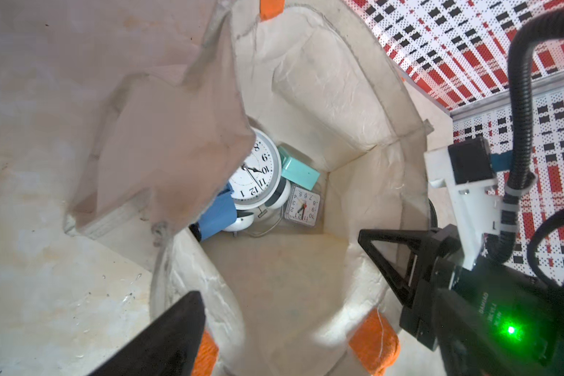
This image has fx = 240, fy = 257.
Prompt: How far are the tips of the gripper jaws from the white round twin-bell alarm clock @ column 257, row 177? [cm] Digits only.
Response: 25.2

